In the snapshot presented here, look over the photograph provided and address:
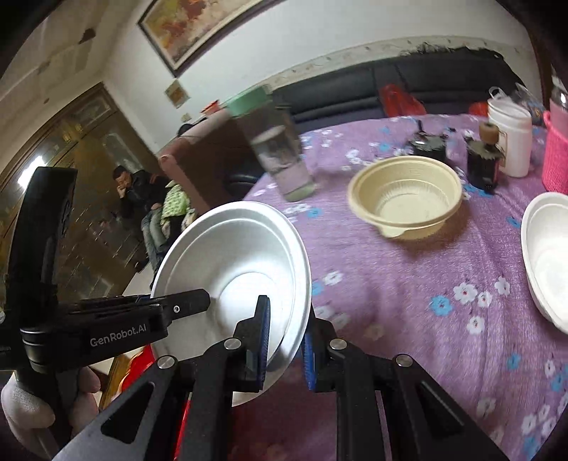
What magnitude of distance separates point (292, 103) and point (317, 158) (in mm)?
1142

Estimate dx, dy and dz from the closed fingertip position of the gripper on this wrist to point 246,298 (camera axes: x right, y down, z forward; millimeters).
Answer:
(-27, 5, 32)

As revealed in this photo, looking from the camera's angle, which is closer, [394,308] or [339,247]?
[394,308]

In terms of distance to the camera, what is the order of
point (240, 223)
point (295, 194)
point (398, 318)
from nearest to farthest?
point (240, 223), point (398, 318), point (295, 194)

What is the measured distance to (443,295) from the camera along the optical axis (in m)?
0.165

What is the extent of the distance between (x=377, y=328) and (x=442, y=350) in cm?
7.0

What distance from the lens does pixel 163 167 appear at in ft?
3.779

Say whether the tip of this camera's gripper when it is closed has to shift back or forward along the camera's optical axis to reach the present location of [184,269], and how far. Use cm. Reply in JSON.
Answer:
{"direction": "forward", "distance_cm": 4.0}

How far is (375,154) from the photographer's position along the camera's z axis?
0.363 metres

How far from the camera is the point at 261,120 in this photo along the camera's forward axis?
0.956 ft

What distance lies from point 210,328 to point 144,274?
2773 mm

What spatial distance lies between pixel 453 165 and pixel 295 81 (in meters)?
1.580

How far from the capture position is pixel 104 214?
2193mm

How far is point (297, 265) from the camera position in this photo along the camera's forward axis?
4.11 inches

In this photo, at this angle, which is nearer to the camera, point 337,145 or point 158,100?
point 337,145

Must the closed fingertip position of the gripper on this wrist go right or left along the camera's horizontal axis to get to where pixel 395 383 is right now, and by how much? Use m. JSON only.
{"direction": "right", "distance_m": 0.038}

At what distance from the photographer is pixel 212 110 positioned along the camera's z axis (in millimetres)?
1265

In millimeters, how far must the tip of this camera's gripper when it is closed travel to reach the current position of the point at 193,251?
89

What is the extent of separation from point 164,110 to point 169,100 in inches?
8.08

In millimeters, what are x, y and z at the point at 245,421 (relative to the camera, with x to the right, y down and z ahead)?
(-36, 179, 164)

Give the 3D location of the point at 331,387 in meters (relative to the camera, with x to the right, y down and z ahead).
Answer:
(0.018, 0.051, 0.065)

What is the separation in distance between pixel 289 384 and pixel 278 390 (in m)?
0.013

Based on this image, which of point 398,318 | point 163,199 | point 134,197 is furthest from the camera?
point 163,199

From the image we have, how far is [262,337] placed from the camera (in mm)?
84

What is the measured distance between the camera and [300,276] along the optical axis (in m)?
0.101

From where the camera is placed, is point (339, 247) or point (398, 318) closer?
point (398, 318)

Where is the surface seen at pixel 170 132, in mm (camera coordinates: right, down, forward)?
(-1447, -1477, 2324)
